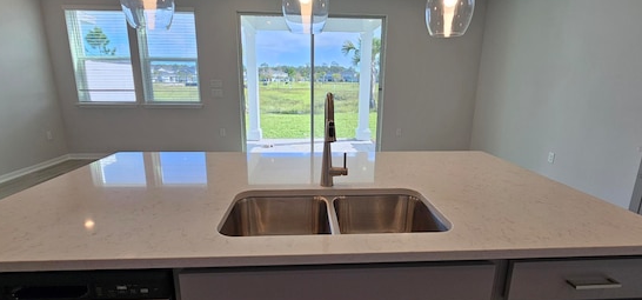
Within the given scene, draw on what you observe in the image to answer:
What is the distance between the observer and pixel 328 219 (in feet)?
3.36

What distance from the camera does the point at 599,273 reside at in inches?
31.3

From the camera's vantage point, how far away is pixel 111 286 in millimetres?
729

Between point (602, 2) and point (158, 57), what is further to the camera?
point (158, 57)

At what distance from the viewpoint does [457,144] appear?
4973 millimetres

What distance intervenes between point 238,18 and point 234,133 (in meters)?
1.65

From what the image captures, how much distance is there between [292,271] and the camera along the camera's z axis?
748 mm

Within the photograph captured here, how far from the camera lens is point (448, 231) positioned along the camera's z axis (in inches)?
33.0

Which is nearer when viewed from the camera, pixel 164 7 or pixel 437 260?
pixel 437 260

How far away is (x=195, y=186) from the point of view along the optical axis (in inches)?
46.2

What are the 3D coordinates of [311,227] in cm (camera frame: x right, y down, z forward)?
(-4, 30, 119)

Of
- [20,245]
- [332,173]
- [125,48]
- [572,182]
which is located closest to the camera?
[20,245]

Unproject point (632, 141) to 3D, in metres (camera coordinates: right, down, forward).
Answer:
(2.50, -0.07, 2.45)

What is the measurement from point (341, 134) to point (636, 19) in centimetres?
395

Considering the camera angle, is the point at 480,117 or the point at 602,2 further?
the point at 480,117

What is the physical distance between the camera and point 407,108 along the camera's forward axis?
4.77m

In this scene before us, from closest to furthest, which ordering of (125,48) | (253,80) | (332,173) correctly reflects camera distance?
(332,173), (125,48), (253,80)

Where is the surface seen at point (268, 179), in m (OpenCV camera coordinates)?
(-0.22, 0.12, 1.28)

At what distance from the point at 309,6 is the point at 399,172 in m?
1.04

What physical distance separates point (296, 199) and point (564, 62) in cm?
340

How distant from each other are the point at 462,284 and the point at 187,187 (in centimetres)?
97

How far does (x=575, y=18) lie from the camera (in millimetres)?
2992

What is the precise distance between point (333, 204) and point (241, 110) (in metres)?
3.80
